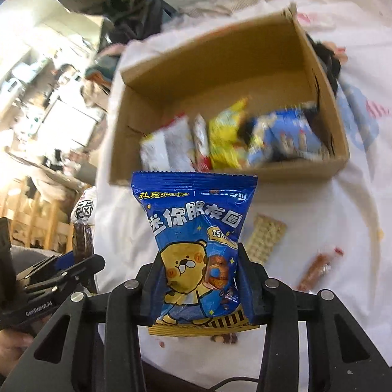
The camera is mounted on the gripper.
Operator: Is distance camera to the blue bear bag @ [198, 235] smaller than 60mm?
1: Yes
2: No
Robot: 2: No
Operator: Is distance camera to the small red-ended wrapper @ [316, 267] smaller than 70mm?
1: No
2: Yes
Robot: 1: No
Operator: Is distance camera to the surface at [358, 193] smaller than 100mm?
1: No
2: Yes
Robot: 1: No
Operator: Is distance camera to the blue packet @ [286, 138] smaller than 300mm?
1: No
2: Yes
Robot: 2: Yes
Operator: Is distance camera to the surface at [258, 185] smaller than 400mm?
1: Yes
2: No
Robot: 1: Yes
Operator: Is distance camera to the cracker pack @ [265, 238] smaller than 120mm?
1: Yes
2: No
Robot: 2: No
